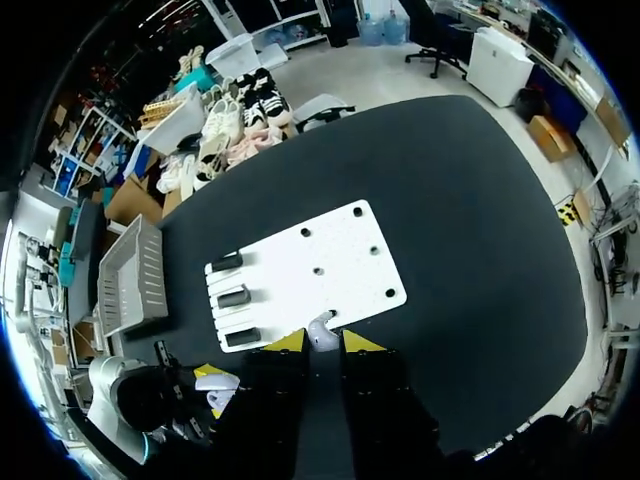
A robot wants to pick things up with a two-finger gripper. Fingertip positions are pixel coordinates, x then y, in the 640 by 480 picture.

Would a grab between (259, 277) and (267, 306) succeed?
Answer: No

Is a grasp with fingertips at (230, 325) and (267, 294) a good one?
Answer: No

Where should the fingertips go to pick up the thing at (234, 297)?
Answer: [[236, 285], [243, 312]]

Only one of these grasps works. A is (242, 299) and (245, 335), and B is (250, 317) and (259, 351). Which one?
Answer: B

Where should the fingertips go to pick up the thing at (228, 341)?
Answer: [[245, 322], [253, 348]]

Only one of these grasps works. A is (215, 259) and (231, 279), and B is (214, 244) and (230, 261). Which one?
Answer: A

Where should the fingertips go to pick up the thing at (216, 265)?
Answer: [[230, 252], [232, 276]]

